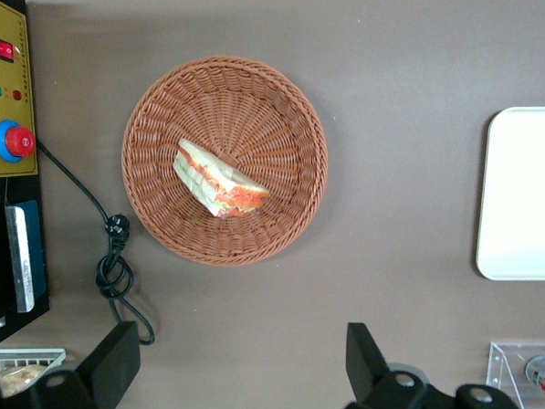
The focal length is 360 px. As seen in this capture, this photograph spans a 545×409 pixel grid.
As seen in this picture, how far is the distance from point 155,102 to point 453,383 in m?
0.662

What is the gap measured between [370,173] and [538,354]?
418mm

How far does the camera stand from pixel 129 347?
0.138 metres

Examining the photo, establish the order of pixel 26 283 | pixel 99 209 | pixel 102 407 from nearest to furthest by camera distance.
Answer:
pixel 102 407, pixel 26 283, pixel 99 209

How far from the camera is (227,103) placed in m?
0.528

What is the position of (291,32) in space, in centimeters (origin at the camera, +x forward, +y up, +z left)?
(52.4, 25.2, -2.8)

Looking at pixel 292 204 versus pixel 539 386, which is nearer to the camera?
pixel 292 204

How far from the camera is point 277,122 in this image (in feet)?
1.735

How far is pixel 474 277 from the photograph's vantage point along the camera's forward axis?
56.6 cm

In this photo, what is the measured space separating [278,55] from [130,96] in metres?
0.235

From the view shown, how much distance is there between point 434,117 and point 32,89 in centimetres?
61.1

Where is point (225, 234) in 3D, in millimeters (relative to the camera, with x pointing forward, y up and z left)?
(558, -47, 74)

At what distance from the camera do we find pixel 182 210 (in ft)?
1.824

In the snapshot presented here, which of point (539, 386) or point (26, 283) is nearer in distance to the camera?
point (26, 283)

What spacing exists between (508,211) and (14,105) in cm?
74.3

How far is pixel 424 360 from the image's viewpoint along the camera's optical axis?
0.591 meters

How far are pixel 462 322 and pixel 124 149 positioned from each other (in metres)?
0.597

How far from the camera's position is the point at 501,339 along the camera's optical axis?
58.0cm

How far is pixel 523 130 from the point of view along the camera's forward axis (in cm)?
52.8

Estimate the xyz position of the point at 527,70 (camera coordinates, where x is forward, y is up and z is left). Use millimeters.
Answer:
(519, 194, -370)

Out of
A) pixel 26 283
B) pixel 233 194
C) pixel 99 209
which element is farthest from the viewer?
pixel 99 209

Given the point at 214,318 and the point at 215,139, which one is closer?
the point at 215,139

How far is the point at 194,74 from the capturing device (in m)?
0.492
